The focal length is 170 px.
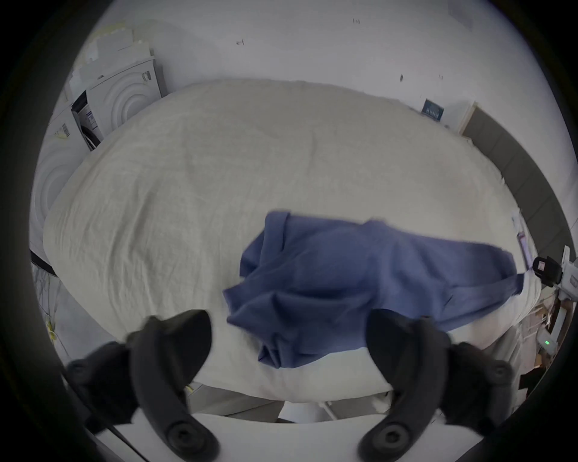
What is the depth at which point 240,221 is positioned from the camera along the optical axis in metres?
0.204

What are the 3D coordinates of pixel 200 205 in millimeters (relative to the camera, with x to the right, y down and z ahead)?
(-122, -35, 212)

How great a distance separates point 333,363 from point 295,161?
0.935 ft

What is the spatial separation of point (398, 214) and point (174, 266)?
31.8 centimetres

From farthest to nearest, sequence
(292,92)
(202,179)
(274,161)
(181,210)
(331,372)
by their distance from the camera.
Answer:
1. (292,92)
2. (274,161)
3. (202,179)
4. (181,210)
5. (331,372)

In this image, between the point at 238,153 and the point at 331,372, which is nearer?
the point at 331,372

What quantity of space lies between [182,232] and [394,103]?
1208mm

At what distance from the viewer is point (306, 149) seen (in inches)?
11.24

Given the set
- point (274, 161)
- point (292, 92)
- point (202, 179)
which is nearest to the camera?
point (202, 179)

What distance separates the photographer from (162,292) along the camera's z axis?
0.150 meters

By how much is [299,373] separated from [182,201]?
261mm

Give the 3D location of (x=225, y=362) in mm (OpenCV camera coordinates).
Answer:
(-61, 126, 126)

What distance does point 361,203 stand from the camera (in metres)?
0.235

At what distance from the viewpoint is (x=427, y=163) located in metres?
0.327

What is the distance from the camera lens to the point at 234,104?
0.403 metres

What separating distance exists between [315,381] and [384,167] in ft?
1.173

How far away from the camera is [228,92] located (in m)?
0.507

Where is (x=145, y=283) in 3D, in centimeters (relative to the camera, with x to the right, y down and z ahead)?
(-17.3, 6.2, 15.1)

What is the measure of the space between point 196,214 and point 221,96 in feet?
1.870

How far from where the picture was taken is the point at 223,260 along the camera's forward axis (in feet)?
0.584

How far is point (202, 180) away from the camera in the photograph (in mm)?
236

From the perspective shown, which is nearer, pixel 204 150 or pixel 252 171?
pixel 252 171

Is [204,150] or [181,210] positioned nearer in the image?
[181,210]
